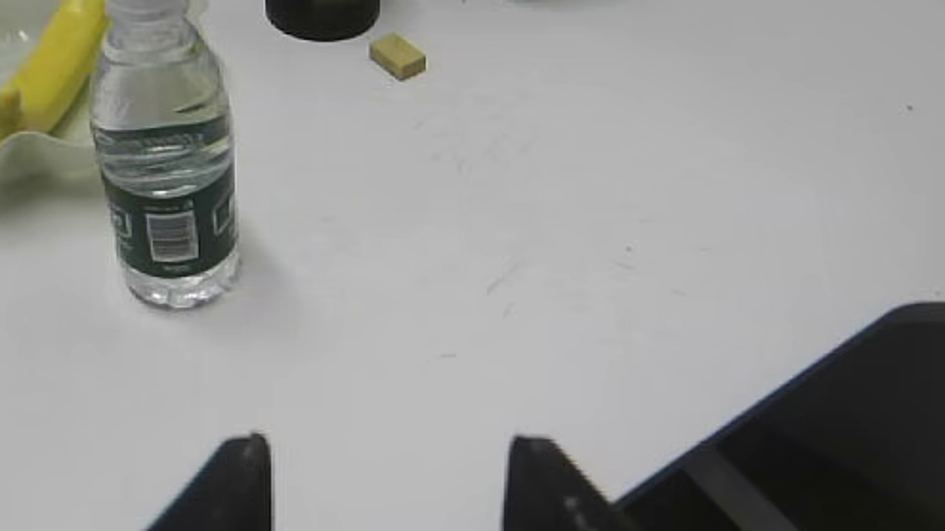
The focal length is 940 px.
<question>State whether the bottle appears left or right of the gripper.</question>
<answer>Left.</answer>
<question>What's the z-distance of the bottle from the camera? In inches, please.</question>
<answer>Around 14.9 inches.</answer>
